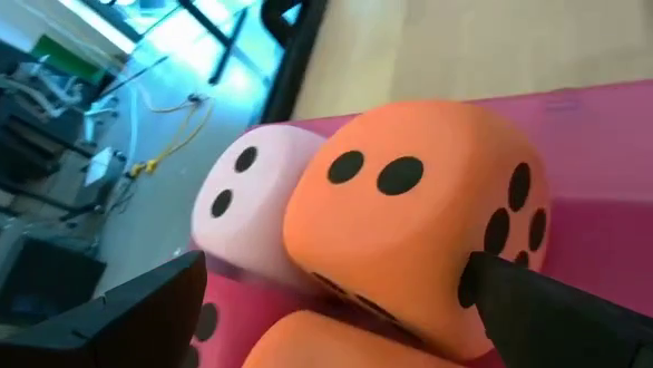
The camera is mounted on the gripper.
what sideways move puts the gripper in line with the dice at (421, 191), in centimeters?
=> right 2.6
fingers -> the orange die at (320, 360): lateral, vertical, depth, in centimeters?
=> left 0.3 / down 3.1 / back 0.6
vertical gripper-frame offset to the dice at (421, 191), in centimeters?
=> up 2.2
How much more must the gripper move forward for its fingers to be level with the dice at (421, 191), in centimeters? Leave out the unit.
=> 0.6
